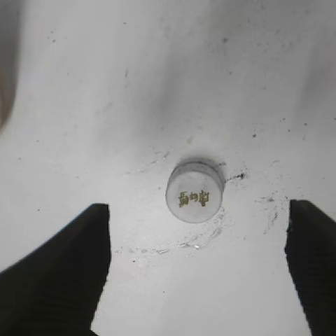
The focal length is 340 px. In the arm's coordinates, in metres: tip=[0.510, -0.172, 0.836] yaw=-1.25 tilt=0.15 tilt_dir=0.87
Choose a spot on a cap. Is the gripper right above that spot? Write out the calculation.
Cap: at (195, 193)
Going straight down, the gripper lands at: (205, 178)
Error right in the picture ≈ -0.005 m
Error up in the picture ≈ -0.008 m
Picture right, in the arm's axes = (cos(yaw), sin(yaw)) = (cos(-1.25), sin(-1.25)) = (0.315, -0.949)
Picture up, in the arm's axes = (-sin(yaw), cos(yaw)) = (0.949, 0.315)
Move = error right · picture right + error up · picture up = -0.005 · (0.315, -0.949) + (-0.008) · (0.949, 0.315) = (-0.009, 0.002) m
Target = tip + move = (0.510, -0.172) + (-0.009, 0.002) = (0.501, -0.170) m
Length of the move = √((-0.009)² + 0.002²) = 0.009 m
Lined up (within 0.02 m)? 0.009 < 0.02, so yes
